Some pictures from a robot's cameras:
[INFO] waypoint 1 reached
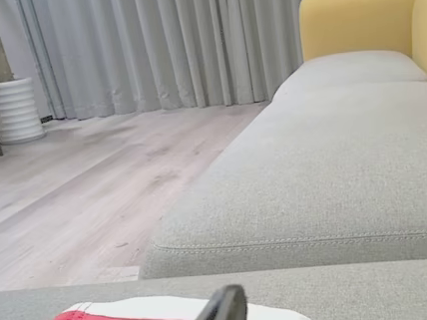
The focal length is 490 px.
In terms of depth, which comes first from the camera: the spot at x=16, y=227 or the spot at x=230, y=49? spot at x=16, y=227
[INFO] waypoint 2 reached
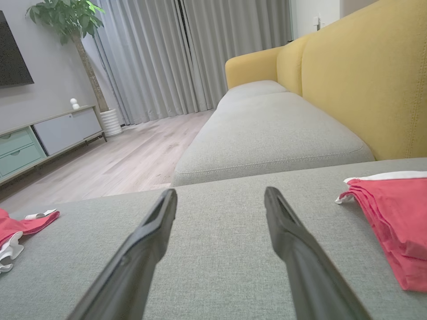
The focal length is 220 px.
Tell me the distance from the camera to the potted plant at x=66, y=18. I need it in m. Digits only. 2.85
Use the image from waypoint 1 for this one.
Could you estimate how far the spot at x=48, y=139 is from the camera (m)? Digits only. 3.48
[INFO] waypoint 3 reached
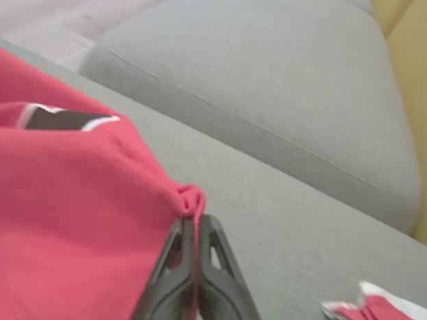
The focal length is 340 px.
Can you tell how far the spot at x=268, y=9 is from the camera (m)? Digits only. 0.79
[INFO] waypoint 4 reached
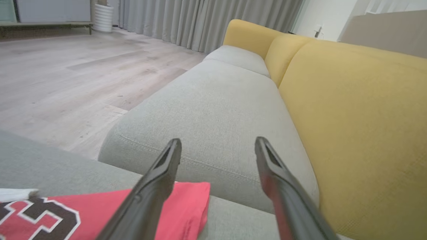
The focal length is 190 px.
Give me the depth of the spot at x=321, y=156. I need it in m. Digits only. 0.54
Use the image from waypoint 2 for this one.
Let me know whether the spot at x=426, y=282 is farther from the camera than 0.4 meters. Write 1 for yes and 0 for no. 0
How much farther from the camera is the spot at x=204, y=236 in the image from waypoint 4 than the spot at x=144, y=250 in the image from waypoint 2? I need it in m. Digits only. 0.16
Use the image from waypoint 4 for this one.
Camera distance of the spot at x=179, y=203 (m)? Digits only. 0.27
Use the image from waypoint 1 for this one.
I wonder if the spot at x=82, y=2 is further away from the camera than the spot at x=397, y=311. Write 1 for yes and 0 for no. 1
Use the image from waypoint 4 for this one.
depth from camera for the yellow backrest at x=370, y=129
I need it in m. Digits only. 0.41
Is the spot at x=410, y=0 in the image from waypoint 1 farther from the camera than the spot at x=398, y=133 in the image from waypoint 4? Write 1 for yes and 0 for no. 1
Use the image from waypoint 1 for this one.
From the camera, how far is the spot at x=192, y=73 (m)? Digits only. 3.88
